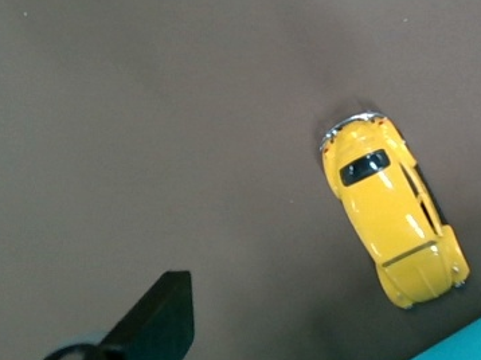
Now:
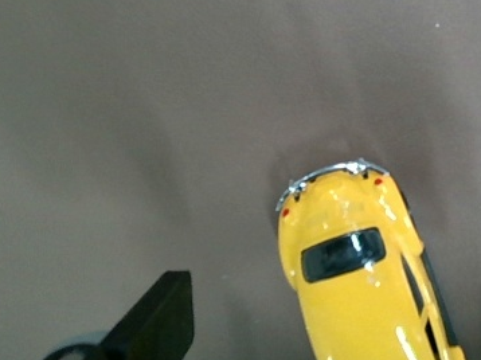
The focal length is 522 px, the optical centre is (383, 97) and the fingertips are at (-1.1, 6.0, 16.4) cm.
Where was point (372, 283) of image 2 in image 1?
[384, 181]
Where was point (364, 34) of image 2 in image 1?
[359, 32]
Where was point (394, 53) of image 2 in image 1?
[380, 41]
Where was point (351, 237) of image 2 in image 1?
[368, 156]
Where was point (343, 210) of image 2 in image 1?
[361, 142]
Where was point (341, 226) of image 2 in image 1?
[361, 151]
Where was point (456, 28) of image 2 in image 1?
[417, 20]
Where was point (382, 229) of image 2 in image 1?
[386, 149]
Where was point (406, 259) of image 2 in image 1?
[404, 167]
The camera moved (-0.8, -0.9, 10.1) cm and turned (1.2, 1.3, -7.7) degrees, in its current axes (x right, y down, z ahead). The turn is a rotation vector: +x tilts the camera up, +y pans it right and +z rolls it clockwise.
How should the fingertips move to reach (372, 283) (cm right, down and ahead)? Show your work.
Same point in image 1: (384, 181)
Lens distortion: small
With the camera's turn undone = (384, 181) rotated by (-1.2, -1.3, 7.7) degrees = (360, 191)
Shift in y = 191 - 283 = -92 px
Pixels from centre = 191 - 97 = 94 px
Depth = (focal length * move down - pixels from centre * move ahead) / shift = (522 * (-0.9) - 94 * 10.1) / (-92) = (-469.8 - 949.4) / (-92) = -1419.2 / (-92) = 15.4 cm
Right of the camera = (x - centre x) * depth / focal length = (372 - 383) * 15.4 / 522 = -0.3 cm
Down from the camera = (y - centre y) * depth / focal length = (283 - 97) * 15.4 / 522 = 5.5 cm
Offset = (right, down, depth) - fingertips = (-0.3, 5.5, 15.4) - (-1.1, 6.0, 16.4) = (0.8, -0.5, -1.0) cm
Between the fingers? yes
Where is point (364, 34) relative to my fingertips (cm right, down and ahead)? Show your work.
Same point in image 1: (359, 32)
Lens distortion: small
With the camera's turn undone = (359, 32) rotated by (-1.2, -1.3, 7.7) degrees = (355, 40)
Shift in x = 355 - 364 = -9 px, too small to triangulate
Estimated depth ≈ 17.9 cm
Right of the camera = (x - centre x) * depth / focal length = (364 - 383) * 17.9 / 522 = -0.7 cm
Down from the camera = (y - centre y) * depth / focal length = (34 - 97) * 17.9 / 522 = -2.2 cm
Offset = (right, down, depth) - fingertips = (-0.7, -2.2, 17.9) - (-1.1, 6.0, 16.4) = (0.4, -8.2, 1.5) cm
Between the fingers? no
